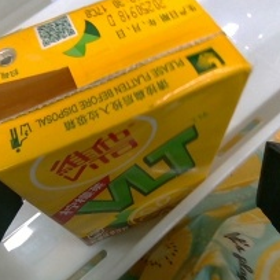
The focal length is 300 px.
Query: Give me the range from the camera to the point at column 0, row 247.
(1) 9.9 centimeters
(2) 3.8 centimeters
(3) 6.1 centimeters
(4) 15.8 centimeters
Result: 4
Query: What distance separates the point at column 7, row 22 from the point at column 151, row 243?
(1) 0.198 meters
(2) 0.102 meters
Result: 1
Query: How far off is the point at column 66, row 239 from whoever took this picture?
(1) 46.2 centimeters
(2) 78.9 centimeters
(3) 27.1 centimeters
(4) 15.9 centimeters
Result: 4
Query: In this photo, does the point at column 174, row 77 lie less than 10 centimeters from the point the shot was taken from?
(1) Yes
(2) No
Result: 1
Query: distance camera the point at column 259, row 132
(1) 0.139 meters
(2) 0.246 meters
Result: 1
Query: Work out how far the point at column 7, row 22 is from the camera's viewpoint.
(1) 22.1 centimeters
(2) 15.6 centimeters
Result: 1
